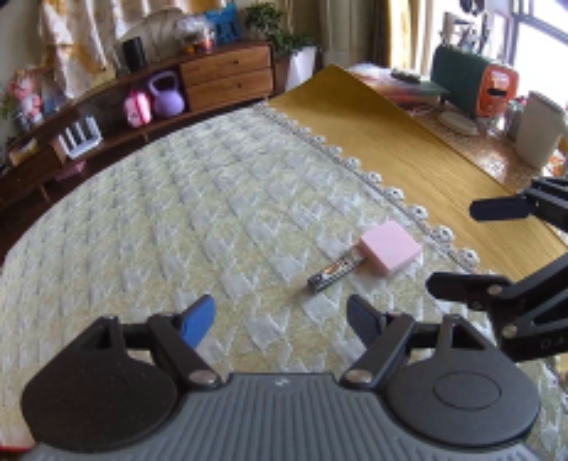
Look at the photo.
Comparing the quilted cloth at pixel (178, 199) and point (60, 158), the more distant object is point (60, 158).
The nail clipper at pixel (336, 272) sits twenty centimetres from the camera.
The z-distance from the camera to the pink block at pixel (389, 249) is twenty-one centimetres.
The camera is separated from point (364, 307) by twelve centimetres.
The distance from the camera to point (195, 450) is four centimetres.
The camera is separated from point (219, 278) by twenty-one centimetres.
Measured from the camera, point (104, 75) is one hundred eight centimetres away.
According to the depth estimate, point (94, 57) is ninety-four centimetres from the camera.
